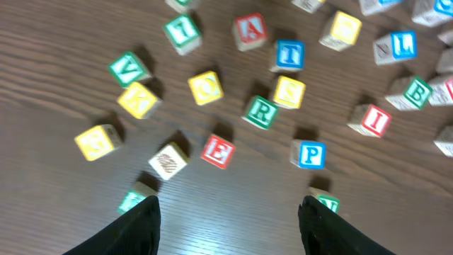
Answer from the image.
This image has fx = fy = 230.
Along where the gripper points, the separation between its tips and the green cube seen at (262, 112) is 17 cm.
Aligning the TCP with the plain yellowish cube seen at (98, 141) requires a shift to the left.
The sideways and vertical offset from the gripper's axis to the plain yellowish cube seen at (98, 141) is 14 cm left and 5 cm down.
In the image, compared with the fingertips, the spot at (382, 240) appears lower.
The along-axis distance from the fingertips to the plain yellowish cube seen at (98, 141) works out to 14 cm.
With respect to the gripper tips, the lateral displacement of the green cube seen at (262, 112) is 4 cm right.
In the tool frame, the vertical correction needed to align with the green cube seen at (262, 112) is 3 cm down.
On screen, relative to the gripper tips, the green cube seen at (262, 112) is higher.
